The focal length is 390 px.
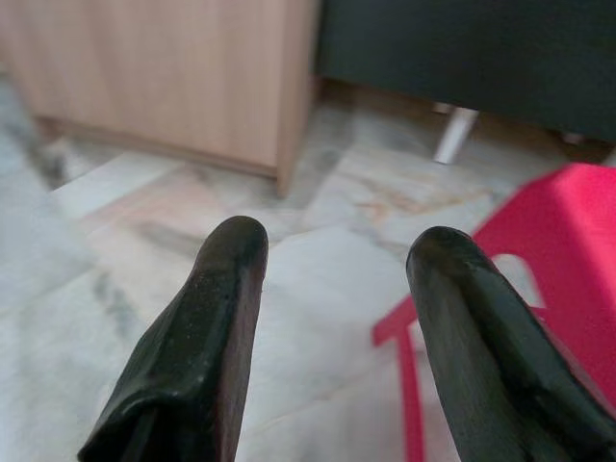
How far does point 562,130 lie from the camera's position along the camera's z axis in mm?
840

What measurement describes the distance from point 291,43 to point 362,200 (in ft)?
1.374

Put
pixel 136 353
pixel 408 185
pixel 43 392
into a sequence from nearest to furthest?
pixel 136 353, pixel 43 392, pixel 408 185

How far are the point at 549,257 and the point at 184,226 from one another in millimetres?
683

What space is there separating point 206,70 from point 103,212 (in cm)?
37.7

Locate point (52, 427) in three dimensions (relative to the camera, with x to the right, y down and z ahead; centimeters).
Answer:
(-38.1, 28.8, 58.0)

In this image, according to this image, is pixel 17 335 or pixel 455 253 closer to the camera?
pixel 455 253

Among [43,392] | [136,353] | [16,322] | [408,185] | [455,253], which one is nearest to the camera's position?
[136,353]

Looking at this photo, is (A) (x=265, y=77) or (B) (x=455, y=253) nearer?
(B) (x=455, y=253)

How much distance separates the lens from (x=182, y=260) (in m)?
0.779

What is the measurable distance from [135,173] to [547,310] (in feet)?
2.790

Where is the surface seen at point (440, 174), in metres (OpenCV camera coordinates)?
(0.342, -0.152, 1.032)

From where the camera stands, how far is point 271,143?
78.7 centimetres

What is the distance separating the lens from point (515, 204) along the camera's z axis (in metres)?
0.385

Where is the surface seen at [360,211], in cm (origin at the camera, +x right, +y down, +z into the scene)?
(11.6, -5.0, 91.6)

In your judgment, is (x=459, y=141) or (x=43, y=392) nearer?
(x=43, y=392)

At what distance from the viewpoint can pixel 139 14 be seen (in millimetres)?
629

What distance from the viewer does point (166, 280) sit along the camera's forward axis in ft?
2.457

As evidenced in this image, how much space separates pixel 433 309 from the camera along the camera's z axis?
0.292 feet

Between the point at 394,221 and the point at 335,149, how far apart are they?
0.271 m

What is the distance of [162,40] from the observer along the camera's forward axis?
0.658 metres

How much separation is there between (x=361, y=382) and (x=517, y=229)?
405 mm

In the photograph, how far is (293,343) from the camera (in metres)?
0.699
